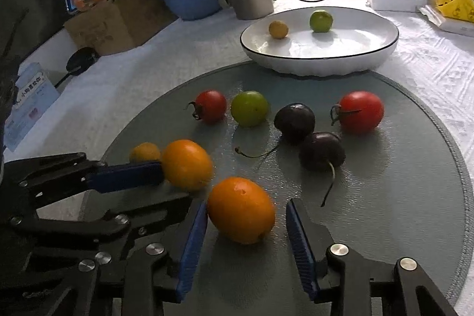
Q1. What distance is the white plate at [361, 38] from the camera at in centimeters? Return JSON.
A1. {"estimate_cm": 23.8}

Q2. How wide do my fingers need to spread to hold the green fruit at [250, 106] in centimeters? Return JSON.
A2. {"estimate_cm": 2.8}

Q3. what's the real distance the red fruit at [359, 111] to the white plate at [361, 38]
[centimeters] Return JSON.
A3. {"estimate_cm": 15.6}

Q4. Which sits further from the lens, the red fruit at [359, 111] or the green fruit at [250, 106]? Return JSON.
A4. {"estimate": "green fruit"}

